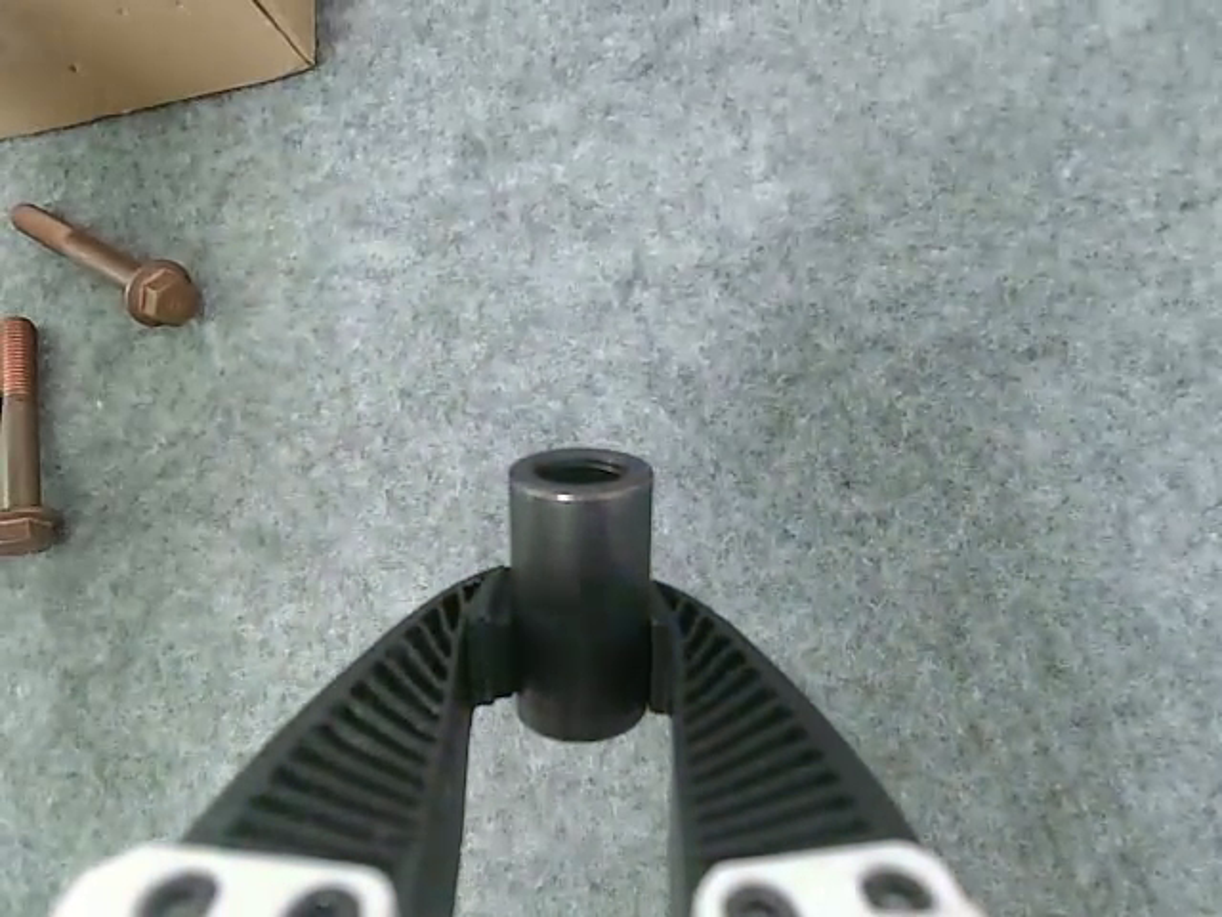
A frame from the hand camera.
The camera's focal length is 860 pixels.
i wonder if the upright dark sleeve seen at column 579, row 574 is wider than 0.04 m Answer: Nope
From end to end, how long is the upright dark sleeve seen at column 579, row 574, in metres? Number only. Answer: 0.043
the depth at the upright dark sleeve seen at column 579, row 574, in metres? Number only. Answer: 0.117
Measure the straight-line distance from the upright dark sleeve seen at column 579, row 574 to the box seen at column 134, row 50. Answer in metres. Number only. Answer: 0.237
